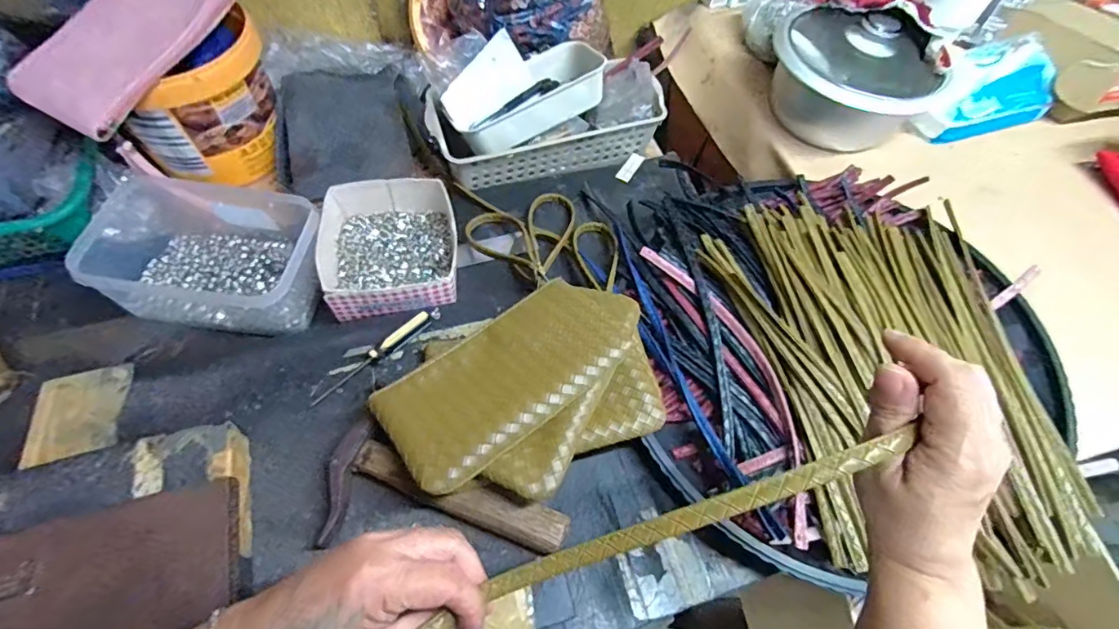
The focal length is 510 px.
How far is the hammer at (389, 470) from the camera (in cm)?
40.1
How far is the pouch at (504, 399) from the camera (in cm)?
42.3
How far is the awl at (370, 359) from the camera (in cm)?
47.5
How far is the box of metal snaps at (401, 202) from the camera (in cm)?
53.8
